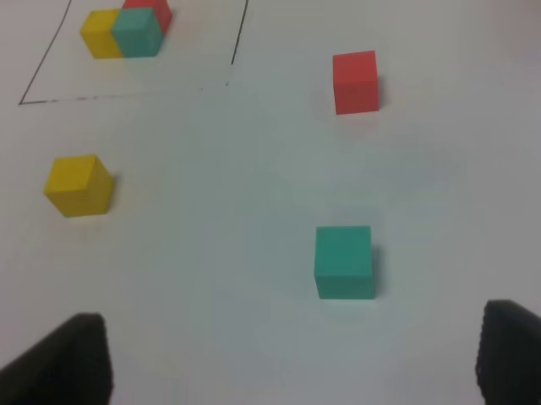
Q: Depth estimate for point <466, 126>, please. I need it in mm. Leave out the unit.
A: 463
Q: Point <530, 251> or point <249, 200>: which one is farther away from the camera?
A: point <249, 200>
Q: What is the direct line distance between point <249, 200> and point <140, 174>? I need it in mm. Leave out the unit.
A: 120
